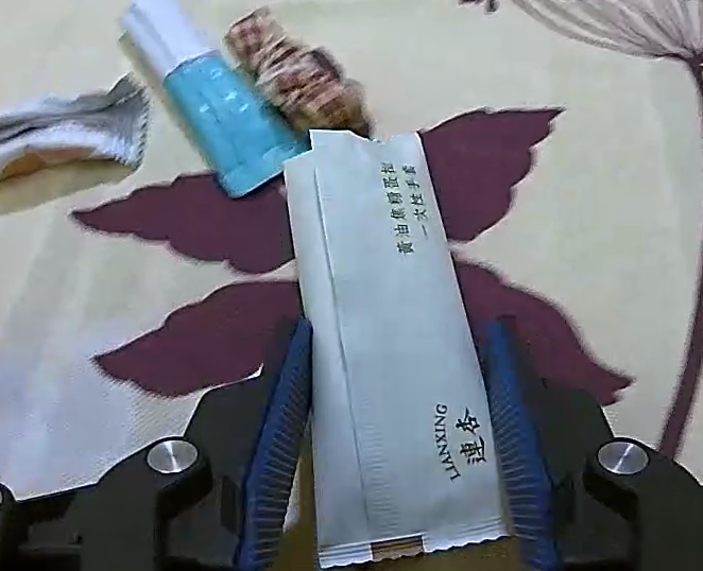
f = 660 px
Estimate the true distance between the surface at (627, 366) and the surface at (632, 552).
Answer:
7.5 centimetres
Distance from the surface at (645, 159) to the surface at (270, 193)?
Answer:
10.0 centimetres
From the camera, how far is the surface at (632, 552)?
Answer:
6.5 centimetres
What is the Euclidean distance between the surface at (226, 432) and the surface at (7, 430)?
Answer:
7.7 centimetres
